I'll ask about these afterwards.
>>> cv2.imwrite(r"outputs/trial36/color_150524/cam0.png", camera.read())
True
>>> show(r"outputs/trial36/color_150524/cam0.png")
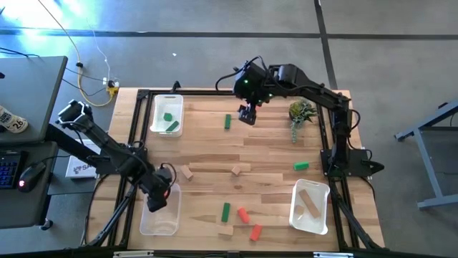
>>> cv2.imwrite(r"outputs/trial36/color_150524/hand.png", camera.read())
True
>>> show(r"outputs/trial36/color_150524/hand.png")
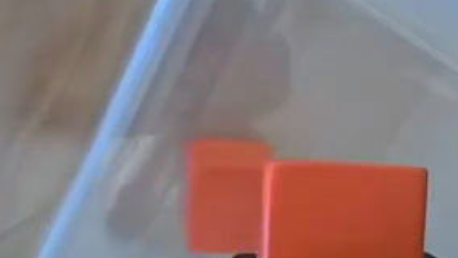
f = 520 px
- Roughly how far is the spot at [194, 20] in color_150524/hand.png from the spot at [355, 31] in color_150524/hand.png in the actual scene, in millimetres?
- 59 millimetres
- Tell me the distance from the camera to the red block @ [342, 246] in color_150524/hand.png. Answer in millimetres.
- 90 millimetres
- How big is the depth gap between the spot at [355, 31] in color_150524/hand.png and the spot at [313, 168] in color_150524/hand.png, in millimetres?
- 100 millimetres
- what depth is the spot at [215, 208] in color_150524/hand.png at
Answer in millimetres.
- 164 millimetres
